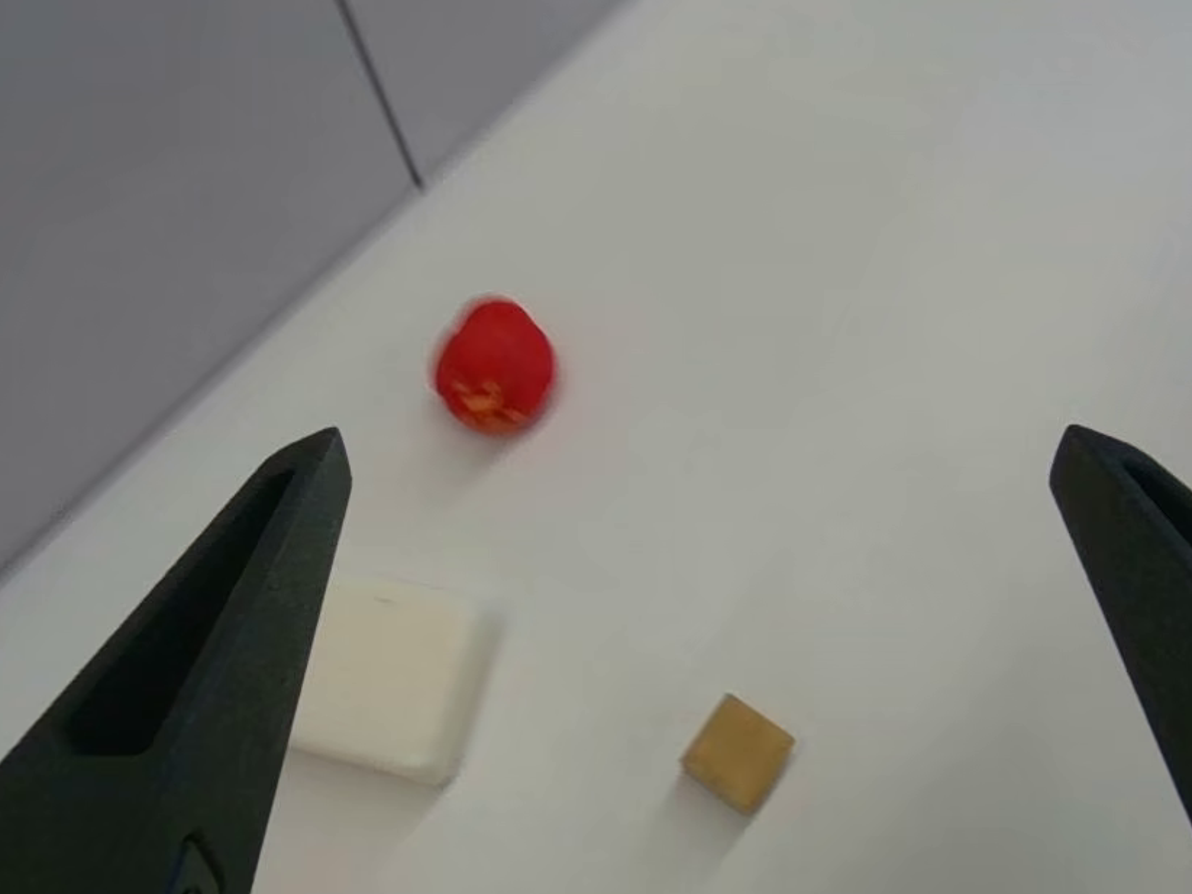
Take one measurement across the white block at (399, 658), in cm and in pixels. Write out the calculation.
Actual size ≈ 6.2 cm
Edge pixels: (370, 767), (419, 585)
Apparent size = sqrt((419 - 370)^2 + (767 - 585)^2) = 188 px
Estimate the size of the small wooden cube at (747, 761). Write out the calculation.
Actual size ≈ 2.9 cm
Edge pixels: (701, 729), (776, 781)
Apparent size = sqrt((776 - 701)^2 + (781 - 729)^2) = 91 px
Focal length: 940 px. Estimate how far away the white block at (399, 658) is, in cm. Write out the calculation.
Distance = focal length * actual size / apparent size = 940 * 6.2 / 188 = 31.0 cm
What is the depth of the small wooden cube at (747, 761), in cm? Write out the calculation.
Distance = focal length * actual size / apparent size = 940 * 2.9 / 91 = 30.0 cm
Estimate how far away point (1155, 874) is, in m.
0.293
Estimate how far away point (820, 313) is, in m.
0.383
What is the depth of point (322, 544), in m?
0.113
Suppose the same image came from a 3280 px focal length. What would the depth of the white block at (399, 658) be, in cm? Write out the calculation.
Distance = focal length * actual size / apparent size = 3280 * 6.2 / 188 = 108.2 cm
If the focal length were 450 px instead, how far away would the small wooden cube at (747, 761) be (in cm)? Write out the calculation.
Distance = focal length * actual size / apparent size = 450 * 2.9 / 91 = 14.3 cm
